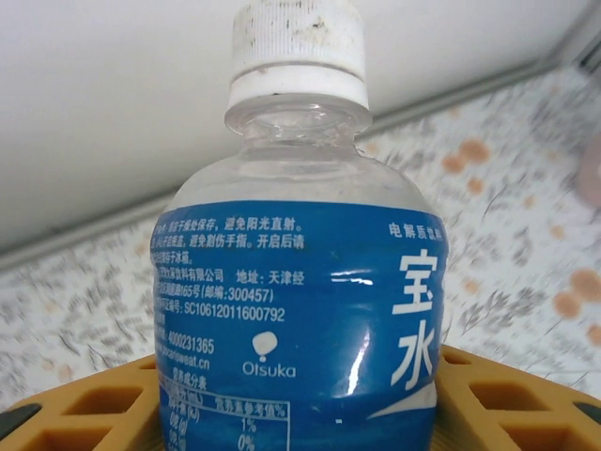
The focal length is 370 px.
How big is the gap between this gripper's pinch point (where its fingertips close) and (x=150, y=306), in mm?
311

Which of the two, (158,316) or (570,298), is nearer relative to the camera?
(158,316)

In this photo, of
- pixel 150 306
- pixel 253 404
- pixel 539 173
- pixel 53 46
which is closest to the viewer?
pixel 253 404

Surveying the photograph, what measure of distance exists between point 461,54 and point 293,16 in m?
0.54

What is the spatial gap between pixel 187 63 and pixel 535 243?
1.386 feet

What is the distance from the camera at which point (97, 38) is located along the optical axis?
0.916ft

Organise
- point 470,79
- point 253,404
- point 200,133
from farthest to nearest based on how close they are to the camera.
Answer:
point 470,79
point 200,133
point 253,404

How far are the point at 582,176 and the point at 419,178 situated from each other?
0.659ft

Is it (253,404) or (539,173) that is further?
(539,173)

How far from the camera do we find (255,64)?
0.235 feet

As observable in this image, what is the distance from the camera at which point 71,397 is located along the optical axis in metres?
0.07

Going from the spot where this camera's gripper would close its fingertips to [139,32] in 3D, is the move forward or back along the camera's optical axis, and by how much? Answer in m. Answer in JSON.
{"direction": "forward", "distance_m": 0.197}

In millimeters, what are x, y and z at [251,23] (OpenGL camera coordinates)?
(-9, 41, -74)

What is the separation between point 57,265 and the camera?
37.7cm

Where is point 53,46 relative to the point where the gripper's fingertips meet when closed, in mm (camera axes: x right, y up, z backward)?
(-181, 167, -177)

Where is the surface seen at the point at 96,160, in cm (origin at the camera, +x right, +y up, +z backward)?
(-20.3, 6.6, -37.3)

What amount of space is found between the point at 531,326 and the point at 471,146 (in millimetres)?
234

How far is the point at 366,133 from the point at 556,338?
12.33 inches

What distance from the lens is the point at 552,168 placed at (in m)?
0.48

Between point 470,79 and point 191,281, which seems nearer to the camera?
point 191,281

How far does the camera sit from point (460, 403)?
0.06 meters

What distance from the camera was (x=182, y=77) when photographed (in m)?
0.34

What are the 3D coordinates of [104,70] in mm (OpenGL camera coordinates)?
(-158, 128, -302)

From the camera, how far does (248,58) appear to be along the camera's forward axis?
0.07 m

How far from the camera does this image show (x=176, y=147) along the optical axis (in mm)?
410

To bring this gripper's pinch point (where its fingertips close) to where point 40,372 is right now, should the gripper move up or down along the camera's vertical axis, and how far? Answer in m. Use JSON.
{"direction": "down", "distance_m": 0.098}

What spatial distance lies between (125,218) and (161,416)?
38.8 centimetres
